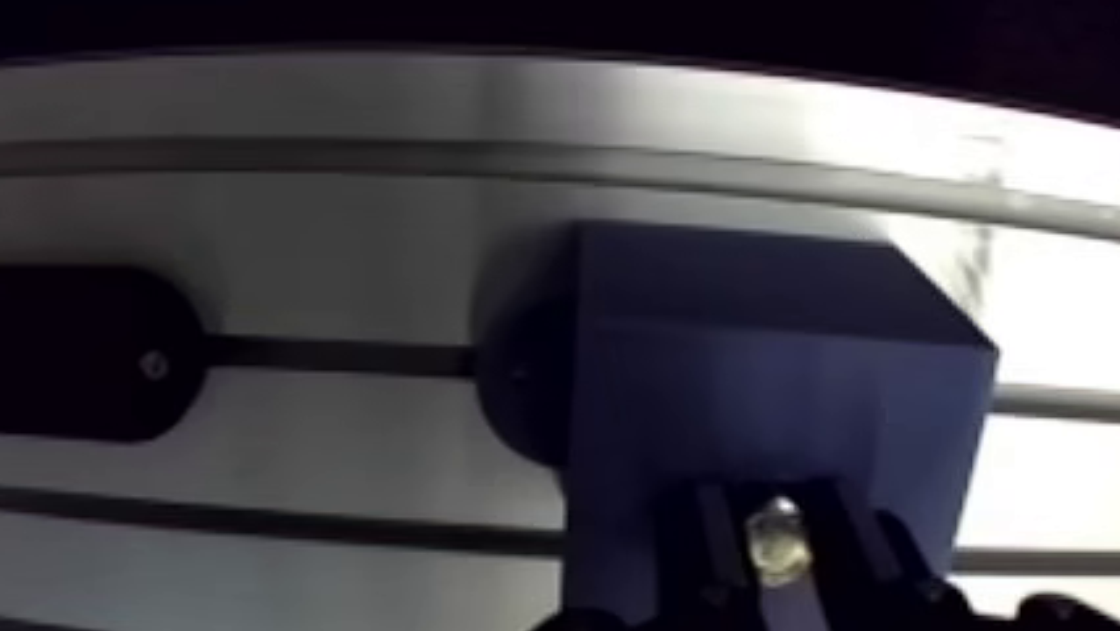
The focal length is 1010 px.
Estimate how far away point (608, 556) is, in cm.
18.4
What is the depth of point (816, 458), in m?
0.177
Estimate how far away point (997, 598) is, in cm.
27.5
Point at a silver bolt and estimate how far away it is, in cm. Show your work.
Position in the image: (787, 563)
Opposite edges: (765, 506), (790, 581)
Span in pixels = √((790 − 765)² + (581 − 506)²) = 79 px
Real span ≈ 1.4 cm
Distance = focal length × real span ÷ span in pixels = 1010 × 1.4 ÷ 79 = 17.9 cm
